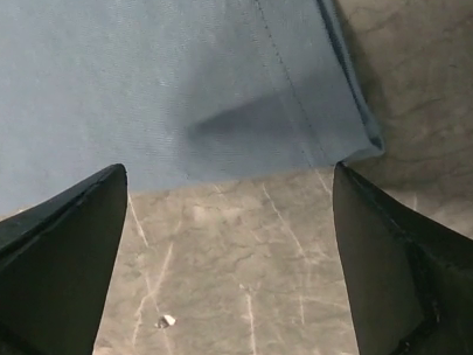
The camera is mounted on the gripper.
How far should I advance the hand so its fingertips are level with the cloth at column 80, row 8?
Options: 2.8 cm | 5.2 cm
5.2 cm

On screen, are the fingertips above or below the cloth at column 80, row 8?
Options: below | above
below

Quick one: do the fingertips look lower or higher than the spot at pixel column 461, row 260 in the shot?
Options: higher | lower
higher

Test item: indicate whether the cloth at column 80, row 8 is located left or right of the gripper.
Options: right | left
left

